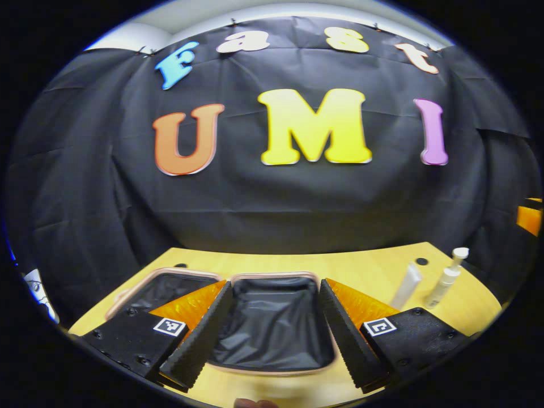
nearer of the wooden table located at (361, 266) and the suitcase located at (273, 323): The suitcase.
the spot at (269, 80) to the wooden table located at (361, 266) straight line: 30 inches.
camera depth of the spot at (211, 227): 25 inches.
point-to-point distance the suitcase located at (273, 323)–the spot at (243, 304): 3 inches.
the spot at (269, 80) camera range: 19 inches.
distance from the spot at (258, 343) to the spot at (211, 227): 19 inches.
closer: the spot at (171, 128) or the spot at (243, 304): The spot at (243, 304).
